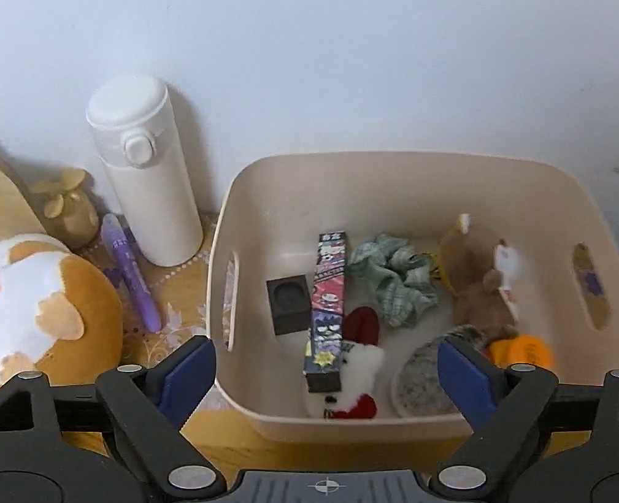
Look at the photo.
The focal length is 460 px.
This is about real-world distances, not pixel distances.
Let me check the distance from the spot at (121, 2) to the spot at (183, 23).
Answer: About 0.052 m.
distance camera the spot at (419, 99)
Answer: About 0.334 m.
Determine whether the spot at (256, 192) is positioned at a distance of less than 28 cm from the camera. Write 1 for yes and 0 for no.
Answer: 0
